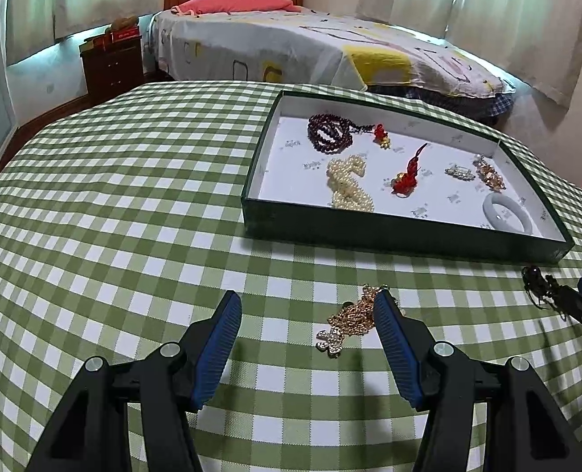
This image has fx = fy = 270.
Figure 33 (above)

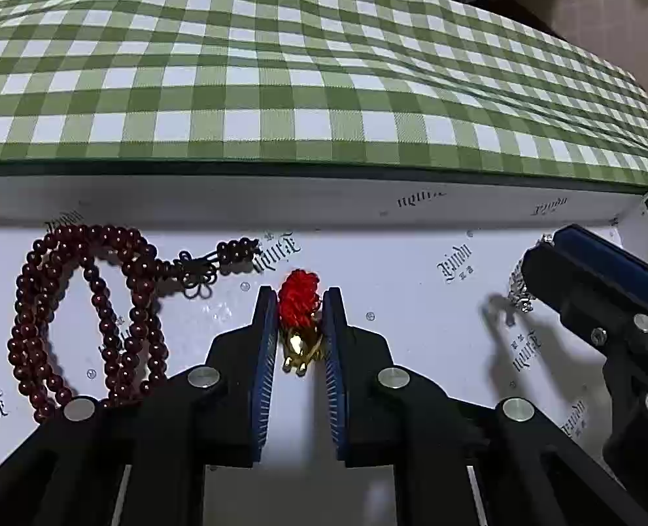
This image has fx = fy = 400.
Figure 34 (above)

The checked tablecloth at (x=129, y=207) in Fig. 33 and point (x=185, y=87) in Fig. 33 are 29cm apart.
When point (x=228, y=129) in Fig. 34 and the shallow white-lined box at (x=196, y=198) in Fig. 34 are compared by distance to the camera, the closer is the shallow white-lined box at (x=196, y=198) in Fig. 34.
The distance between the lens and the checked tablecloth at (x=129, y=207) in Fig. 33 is 20cm.
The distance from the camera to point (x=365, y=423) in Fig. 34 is 7cm.
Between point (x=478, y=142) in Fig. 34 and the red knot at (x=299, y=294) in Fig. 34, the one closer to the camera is the red knot at (x=299, y=294) in Fig. 34.
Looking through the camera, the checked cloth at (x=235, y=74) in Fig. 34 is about 16cm away.
